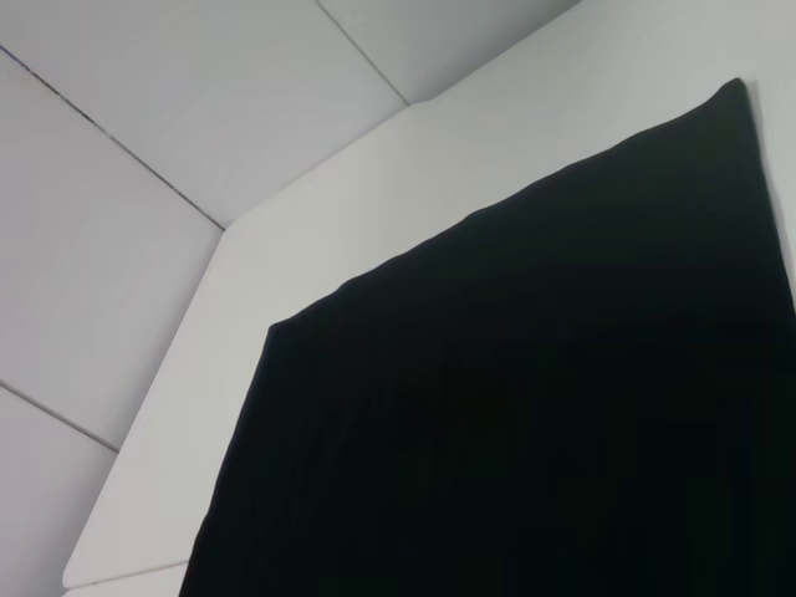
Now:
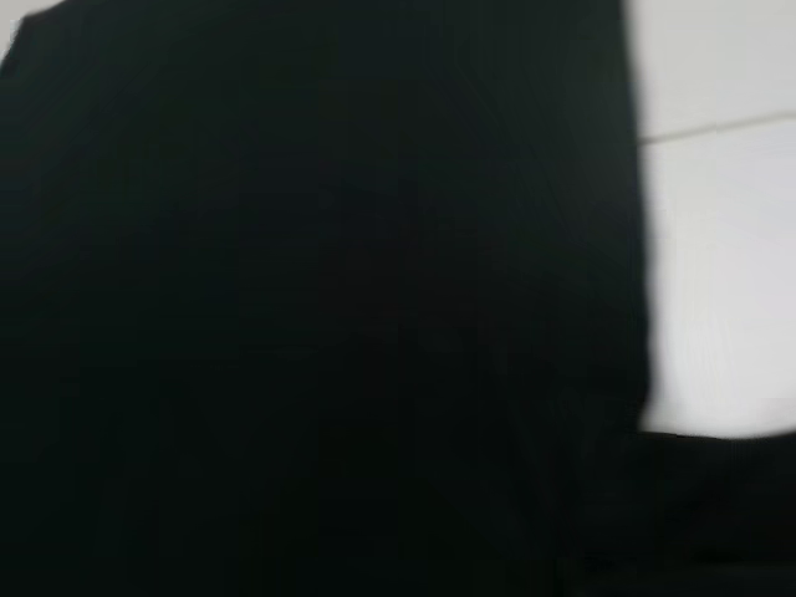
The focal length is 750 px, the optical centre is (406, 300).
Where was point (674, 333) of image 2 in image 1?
out of view
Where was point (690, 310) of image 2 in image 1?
out of view
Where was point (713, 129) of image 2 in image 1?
out of view
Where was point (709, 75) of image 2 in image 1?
out of view
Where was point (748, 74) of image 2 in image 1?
out of view
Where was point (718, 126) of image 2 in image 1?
out of view
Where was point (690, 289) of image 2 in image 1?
out of view
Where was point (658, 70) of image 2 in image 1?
out of view
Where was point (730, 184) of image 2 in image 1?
out of view
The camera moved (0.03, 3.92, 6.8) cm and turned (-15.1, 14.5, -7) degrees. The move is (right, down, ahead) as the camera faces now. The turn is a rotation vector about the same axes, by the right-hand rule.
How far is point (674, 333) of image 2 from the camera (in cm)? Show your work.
In image 1: out of view, so can't triangulate
Estimated depth ≈ 27.8 cm
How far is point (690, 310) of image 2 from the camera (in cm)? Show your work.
In image 1: out of view, so can't triangulate
Estimated depth ≈ 27.9 cm
